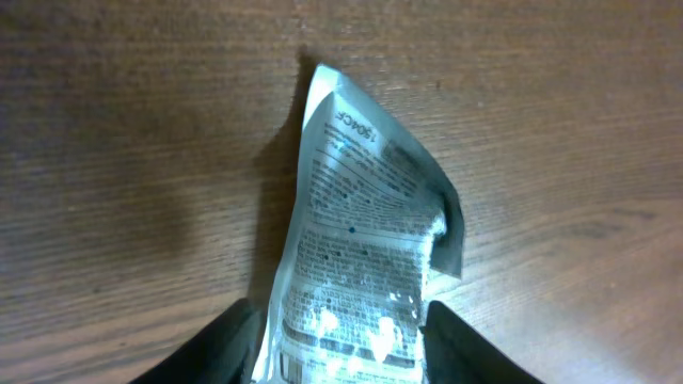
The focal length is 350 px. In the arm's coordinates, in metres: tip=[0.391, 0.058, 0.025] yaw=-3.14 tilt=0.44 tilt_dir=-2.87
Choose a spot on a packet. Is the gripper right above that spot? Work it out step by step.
Packet: pixel (378, 225)
Going straight down, the gripper lands at: (300, 263)
Error right in the picture ≈ 0.015 m
Error up in the picture ≈ 0.023 m
Picture right, in the arm's axes = (cos(yaw), sin(yaw)) = (cos(-3.14), sin(-3.14)) = (-1.000, -0.002)
Picture up, in the arm's axes = (-sin(yaw), cos(yaw)) = (0.002, -1.000)
Move = error right * picture right + error up * picture up = 0.015 * (-1.000, -0.002) + 0.023 * (0.002, -1.000) = (-0.015, -0.023) m
Target = tip + move = (0.391, 0.058) + (-0.015, -0.023) = (0.376, 0.035) m
Distance to move = sqrt((-0.015)^2 + (-0.023)^2) = 0.027 m
Lined up (within 0.02 m)? 0.027 >= 0.02, so no
